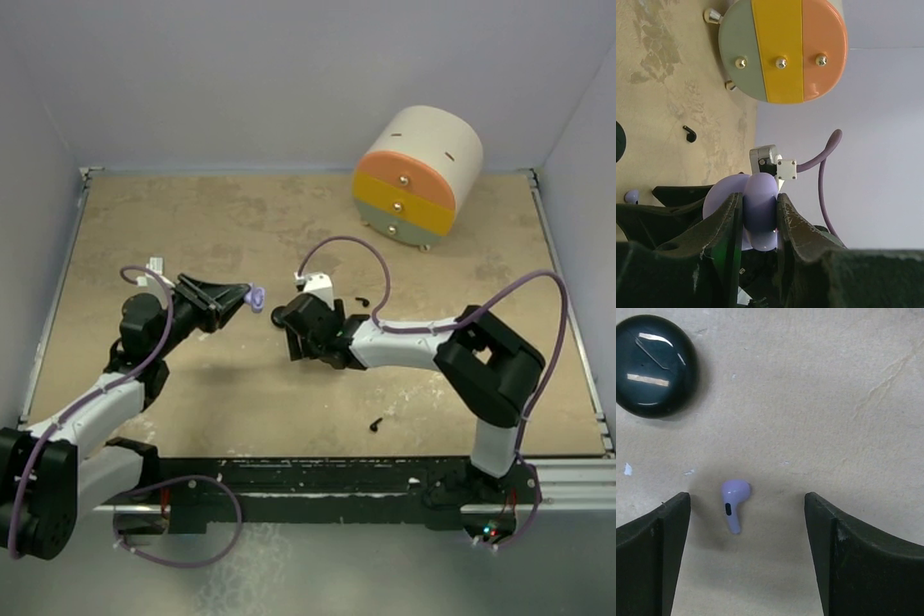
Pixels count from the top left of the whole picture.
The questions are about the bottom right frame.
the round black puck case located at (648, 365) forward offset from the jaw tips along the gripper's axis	34 millimeters
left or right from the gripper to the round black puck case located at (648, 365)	left
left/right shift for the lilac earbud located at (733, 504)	left: 8 millimeters
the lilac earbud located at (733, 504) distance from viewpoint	148 millimeters
